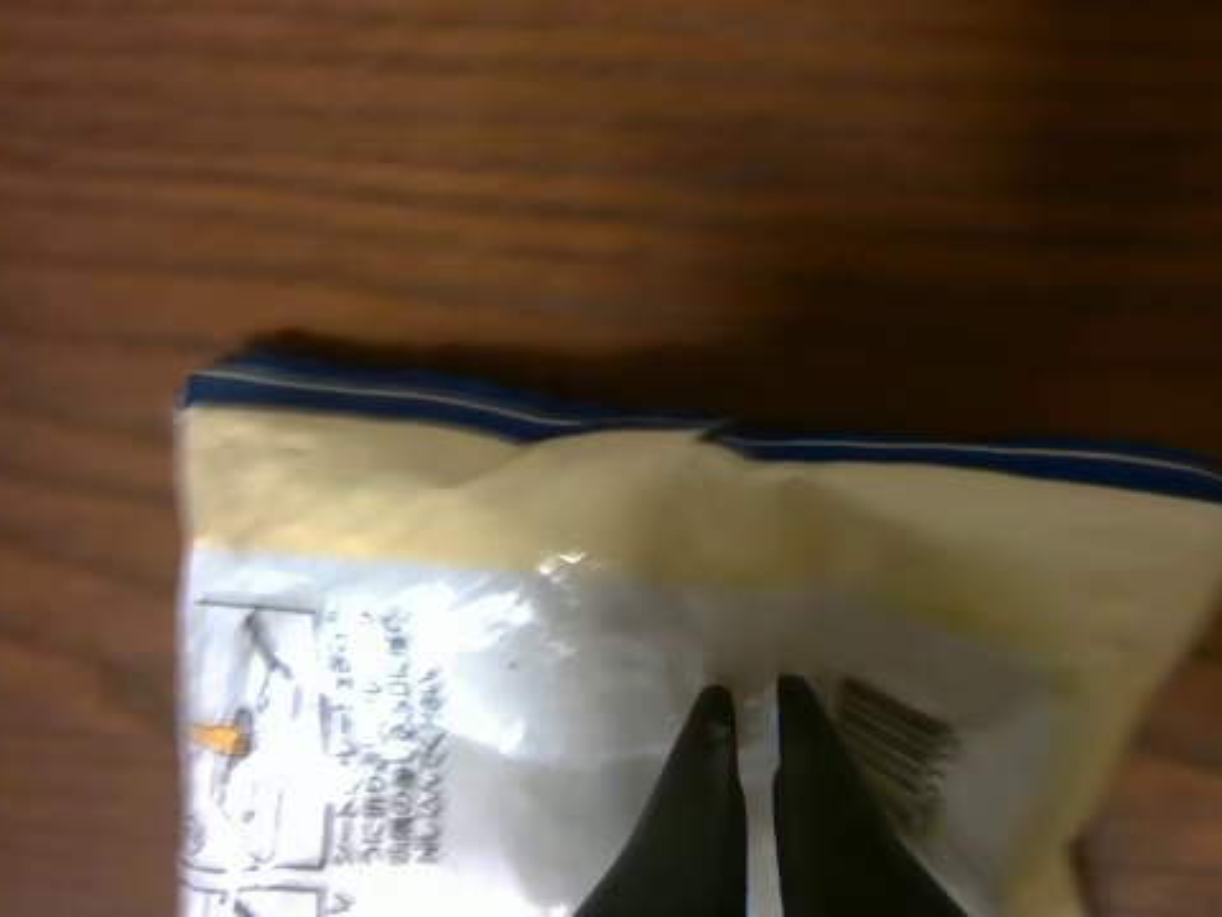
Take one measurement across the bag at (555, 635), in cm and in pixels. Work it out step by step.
Real size ≈ 13.6 cm
Endpoints: (182, 635), (1195, 635)
Size in the image = 1195 - 182 = 1013 px
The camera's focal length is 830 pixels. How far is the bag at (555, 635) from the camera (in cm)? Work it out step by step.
Depth = focal length · real size / size in the image = 830 · 13.6 / 1013 = 11.1 cm
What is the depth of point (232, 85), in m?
0.126
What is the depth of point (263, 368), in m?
0.125
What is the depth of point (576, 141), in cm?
12.0
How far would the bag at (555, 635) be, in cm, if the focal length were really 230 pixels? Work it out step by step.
Depth = focal length · real size / size in the image = 230 · 13.6 / 1013 = 3.1 cm
